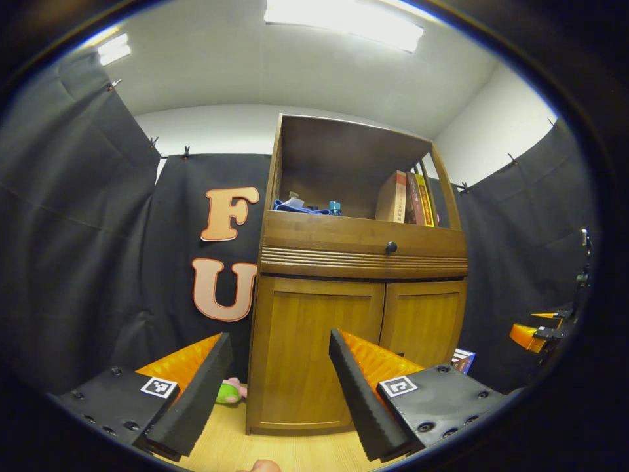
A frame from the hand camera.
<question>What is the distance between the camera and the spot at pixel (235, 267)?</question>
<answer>The estimated depth of the spot at pixel (235, 267) from the camera is 870 millimeters.</answer>
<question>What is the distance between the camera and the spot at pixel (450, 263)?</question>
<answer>The estimated depth of the spot at pixel (450, 263) from the camera is 487 millimeters.</answer>
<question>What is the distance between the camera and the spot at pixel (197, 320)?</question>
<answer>The estimated depth of the spot at pixel (197, 320) from the camera is 781 millimeters.</answer>
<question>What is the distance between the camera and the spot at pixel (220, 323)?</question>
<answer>The estimated depth of the spot at pixel (220, 323) from the camera is 799 millimeters.</answer>
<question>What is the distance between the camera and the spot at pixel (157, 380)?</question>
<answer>The estimated depth of the spot at pixel (157, 380) from the camera is 52 millimeters.</answer>
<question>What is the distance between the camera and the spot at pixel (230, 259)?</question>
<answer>The estimated depth of the spot at pixel (230, 259) from the camera is 875 millimeters.</answer>
